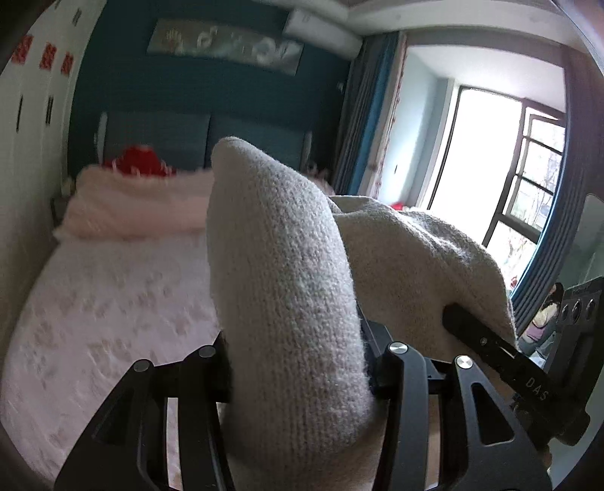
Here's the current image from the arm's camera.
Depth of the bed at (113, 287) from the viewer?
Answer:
589 millimetres
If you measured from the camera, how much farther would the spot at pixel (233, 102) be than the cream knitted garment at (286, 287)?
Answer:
1472 millimetres
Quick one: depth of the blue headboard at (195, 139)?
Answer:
1517 millimetres
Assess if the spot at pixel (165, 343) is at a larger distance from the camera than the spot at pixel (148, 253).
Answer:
no
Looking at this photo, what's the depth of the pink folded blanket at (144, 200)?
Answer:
913 millimetres
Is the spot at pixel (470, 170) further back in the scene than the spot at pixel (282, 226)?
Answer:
yes
